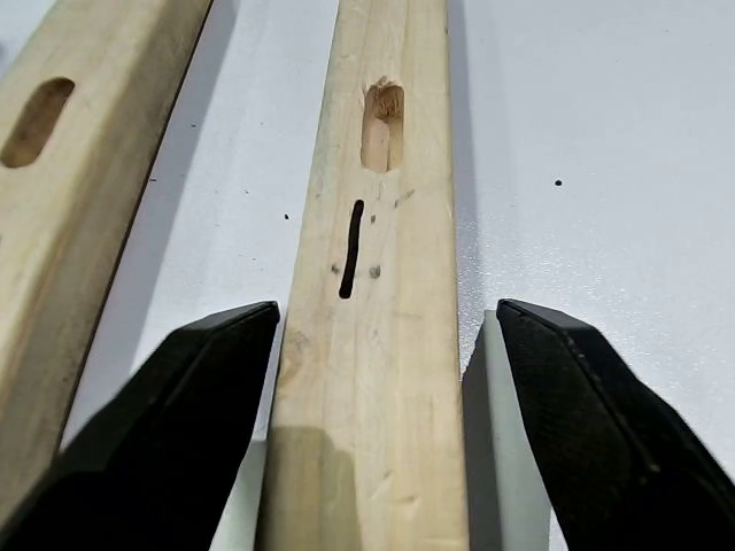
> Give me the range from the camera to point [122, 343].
Around 10.8 centimeters
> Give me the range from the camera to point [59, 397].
Around 9.8 centimeters
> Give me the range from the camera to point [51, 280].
Around 9.1 centimeters
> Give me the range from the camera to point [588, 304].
Around 10.8 centimeters
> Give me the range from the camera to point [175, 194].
Around 12.7 centimeters
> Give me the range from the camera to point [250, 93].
Around 14.3 centimeters
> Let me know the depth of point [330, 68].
Around 11.3 centimeters
